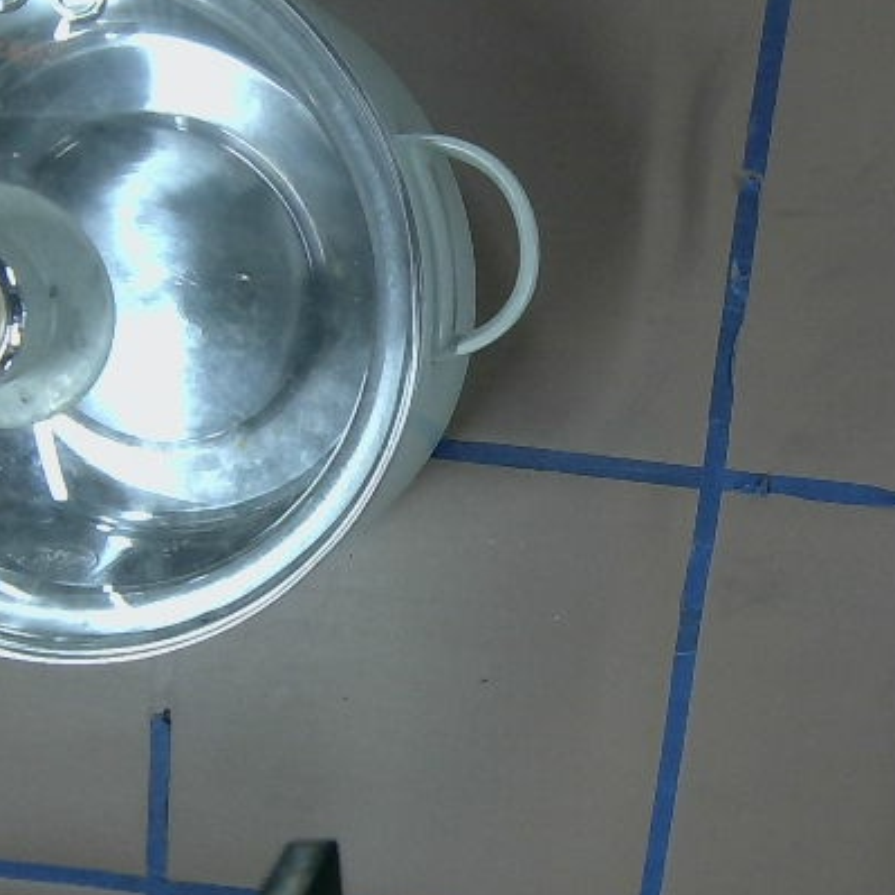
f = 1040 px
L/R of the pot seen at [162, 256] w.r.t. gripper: Left.
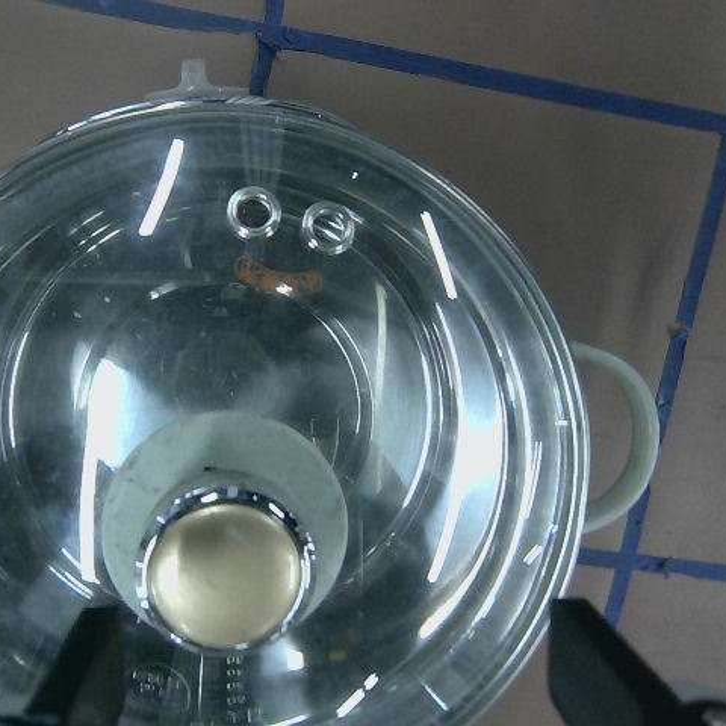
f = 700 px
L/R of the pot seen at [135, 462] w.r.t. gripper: Left.
